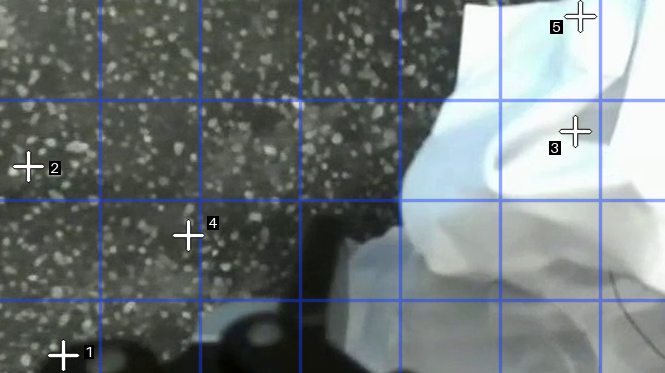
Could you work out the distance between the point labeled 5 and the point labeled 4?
9.4 cm
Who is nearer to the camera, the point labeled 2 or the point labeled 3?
the point labeled 3
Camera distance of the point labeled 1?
11.3 cm
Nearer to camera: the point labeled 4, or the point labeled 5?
the point labeled 5
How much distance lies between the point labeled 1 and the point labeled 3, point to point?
8.3 cm
